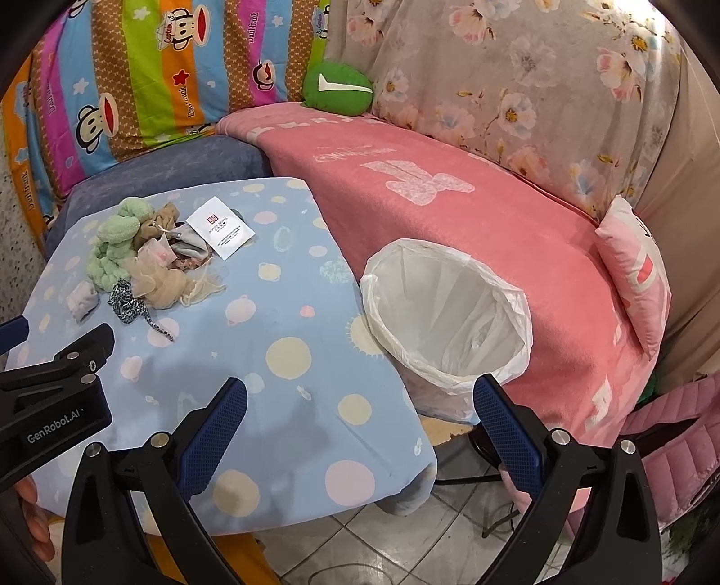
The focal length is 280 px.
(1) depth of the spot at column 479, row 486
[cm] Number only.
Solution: 83.0
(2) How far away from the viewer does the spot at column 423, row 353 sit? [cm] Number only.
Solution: 53.7
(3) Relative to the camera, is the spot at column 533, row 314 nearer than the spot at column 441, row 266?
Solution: Yep.
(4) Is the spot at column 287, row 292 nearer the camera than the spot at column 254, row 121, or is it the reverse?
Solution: spot at column 287, row 292
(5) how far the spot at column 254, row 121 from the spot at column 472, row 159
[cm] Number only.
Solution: 85.4
